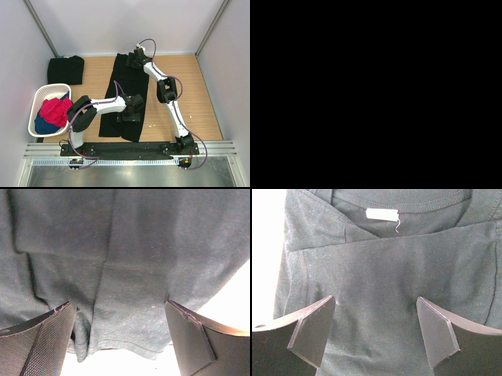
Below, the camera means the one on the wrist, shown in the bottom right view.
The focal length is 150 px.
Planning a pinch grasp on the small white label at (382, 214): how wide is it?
0.010m
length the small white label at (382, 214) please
0.034m
